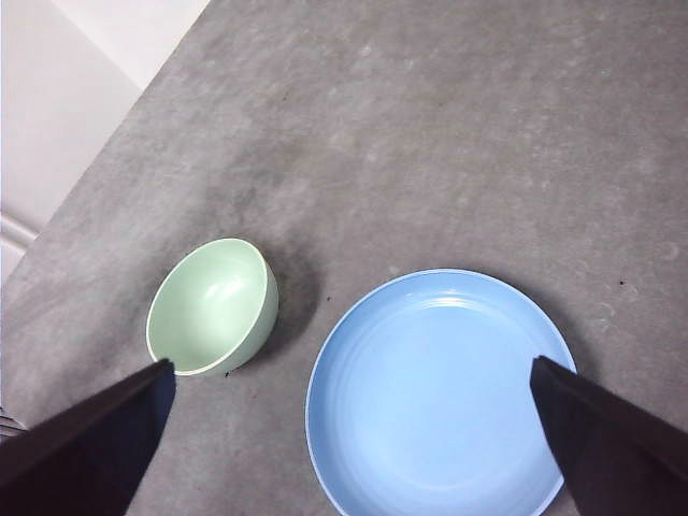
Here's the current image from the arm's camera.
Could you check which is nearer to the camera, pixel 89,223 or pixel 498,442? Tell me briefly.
Pixel 498,442 sits closer.
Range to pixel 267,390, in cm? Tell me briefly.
43.3 centimeters or so.
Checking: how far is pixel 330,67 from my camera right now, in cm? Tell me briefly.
Its depth is about 63.6 centimeters.
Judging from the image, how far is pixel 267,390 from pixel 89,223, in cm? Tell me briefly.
I'd say 43.9 centimeters.
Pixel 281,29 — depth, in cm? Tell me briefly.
It's roughly 73.8 centimeters from the lens.
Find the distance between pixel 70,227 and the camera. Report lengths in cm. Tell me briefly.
Estimated at 72.1 centimeters.
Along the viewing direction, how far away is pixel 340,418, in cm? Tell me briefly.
Roughly 38.4 centimeters.
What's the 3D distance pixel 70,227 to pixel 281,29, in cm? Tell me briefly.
Somewhere around 43.2 centimeters.
